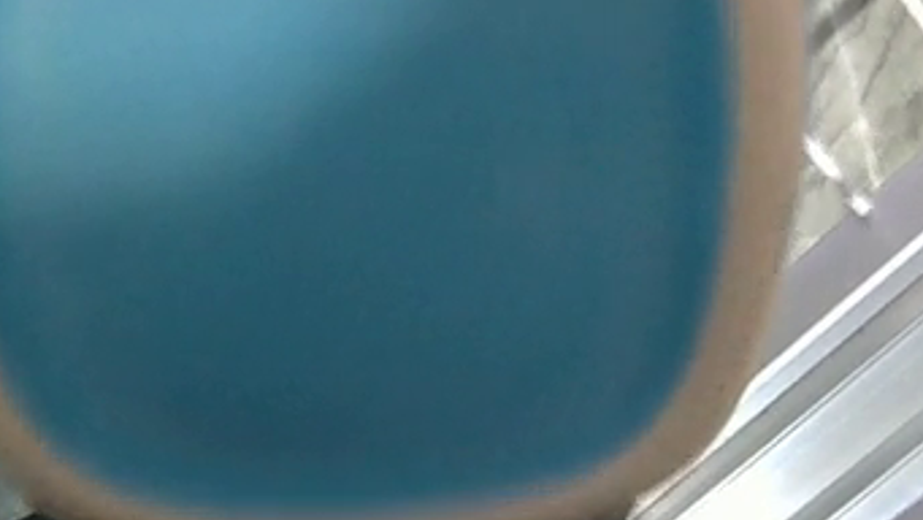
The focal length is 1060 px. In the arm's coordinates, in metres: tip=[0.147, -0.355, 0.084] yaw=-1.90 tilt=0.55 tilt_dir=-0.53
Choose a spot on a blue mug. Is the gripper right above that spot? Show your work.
Blue mug: at (334, 60)
Where the gripper would land: (337, 205)
Gap right in the picture ≈ -0.006 m
Gap up in the picture ≈ 0.055 m
Picture right, in the arm's axes = (cos(yaw), sin(yaw)) = (cos(-1.90), sin(-1.90)) = (-0.323, -0.946)
Picture up, in the arm's axes = (-sin(yaw), cos(yaw)) = (0.946, -0.323)
Move = gap right × picture right + gap up × picture up = -0.006 × (-0.323, -0.946) + 0.055 × (0.946, -0.323) = (0.054, -0.012) m
Target = tip + move = (0.147, -0.355) + (0.054, -0.012) = (0.201, -0.367) m
Length of the move = √(0.054² + (-0.012)²) = 0.055 m
Lined up (within 0.02 m)? 0.055 ≥ 0.02, so no
